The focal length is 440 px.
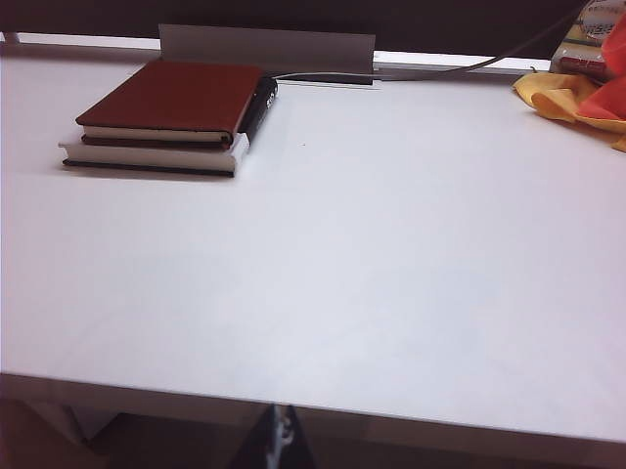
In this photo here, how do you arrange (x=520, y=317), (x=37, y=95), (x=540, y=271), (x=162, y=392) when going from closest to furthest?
(x=162, y=392) → (x=520, y=317) → (x=540, y=271) → (x=37, y=95)

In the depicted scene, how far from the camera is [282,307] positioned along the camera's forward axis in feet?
0.97

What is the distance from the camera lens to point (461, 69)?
76.2 cm

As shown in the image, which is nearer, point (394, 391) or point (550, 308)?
point (394, 391)

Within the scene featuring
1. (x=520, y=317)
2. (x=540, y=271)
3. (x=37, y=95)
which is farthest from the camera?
(x=37, y=95)

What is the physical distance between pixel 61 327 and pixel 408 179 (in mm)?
323

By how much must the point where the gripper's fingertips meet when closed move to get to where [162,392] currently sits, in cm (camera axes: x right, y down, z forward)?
(-7.6, 5.0, 14.9)

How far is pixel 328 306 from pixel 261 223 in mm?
111

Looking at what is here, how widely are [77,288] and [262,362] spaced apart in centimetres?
14.5

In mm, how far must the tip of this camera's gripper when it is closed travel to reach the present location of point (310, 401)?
154

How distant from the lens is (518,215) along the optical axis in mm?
397

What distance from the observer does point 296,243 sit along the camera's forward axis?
1.162ft

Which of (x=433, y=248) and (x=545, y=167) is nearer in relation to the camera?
(x=433, y=248)

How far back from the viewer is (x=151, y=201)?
39.9 cm

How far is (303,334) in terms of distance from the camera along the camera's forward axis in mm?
278

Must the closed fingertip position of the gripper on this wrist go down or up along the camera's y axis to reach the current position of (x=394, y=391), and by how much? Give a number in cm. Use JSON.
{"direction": "down", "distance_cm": 5.0}

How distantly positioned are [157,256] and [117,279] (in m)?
0.03

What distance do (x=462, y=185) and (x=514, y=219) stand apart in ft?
0.22

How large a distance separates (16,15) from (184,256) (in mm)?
766

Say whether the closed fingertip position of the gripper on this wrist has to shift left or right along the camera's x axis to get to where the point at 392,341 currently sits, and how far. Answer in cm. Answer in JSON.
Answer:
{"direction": "right", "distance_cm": 5.5}

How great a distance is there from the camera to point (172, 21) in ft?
2.56

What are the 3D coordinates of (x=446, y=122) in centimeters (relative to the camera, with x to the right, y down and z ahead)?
(16.5, -14.2, 57.4)

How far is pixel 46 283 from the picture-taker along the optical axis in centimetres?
31.0

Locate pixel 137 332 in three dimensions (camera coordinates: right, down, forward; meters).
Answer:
(-0.112, 0.062, 0.276)

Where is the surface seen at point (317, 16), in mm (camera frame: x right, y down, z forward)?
(-2, -366, 752)

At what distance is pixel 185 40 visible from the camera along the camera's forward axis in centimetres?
76.5
